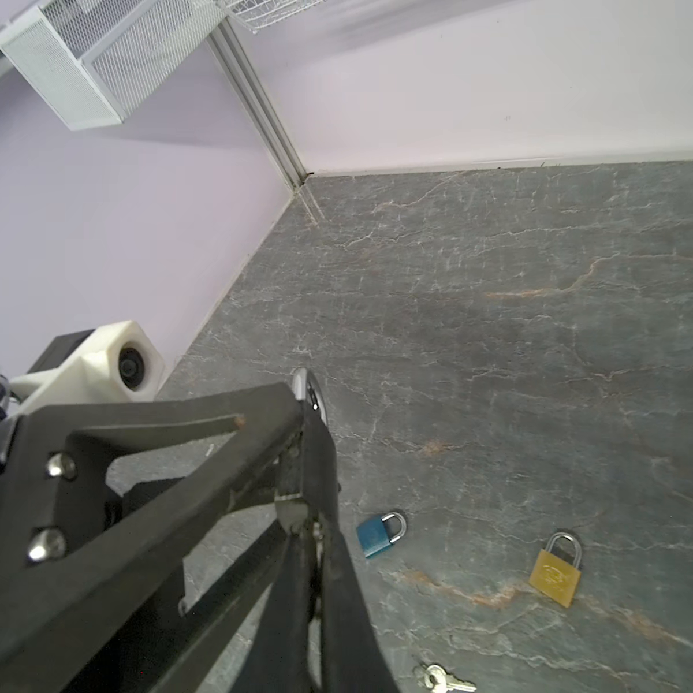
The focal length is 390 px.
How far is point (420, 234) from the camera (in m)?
0.517
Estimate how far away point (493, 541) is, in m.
0.299
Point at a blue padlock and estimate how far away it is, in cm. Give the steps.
Position in the image: (376, 540)
Endpoints: (360, 542), (405, 519)
Size in pixels = √((405 - 360)² + (542 - 519)²) = 51 px
True size ≈ 4.3 cm
Depth = focal length × true size / size in pixels = 390 × 4.3 / 51 = 32.9 cm
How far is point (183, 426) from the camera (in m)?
0.112
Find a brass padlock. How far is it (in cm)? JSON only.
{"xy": [556, 576], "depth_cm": 26.3}
